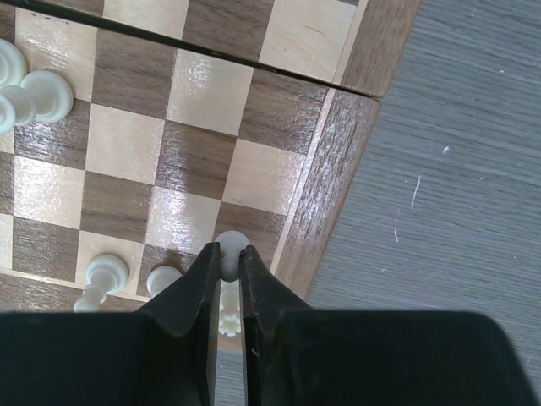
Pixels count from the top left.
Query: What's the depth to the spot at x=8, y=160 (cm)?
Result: 14.7 centimetres
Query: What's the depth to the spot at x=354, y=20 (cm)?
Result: 14.2 centimetres
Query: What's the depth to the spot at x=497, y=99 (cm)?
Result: 18.7 centimetres
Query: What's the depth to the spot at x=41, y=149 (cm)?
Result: 14.7 centimetres
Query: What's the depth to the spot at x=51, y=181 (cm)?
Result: 15.2 centimetres
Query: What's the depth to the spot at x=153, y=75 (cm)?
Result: 14.1 centimetres
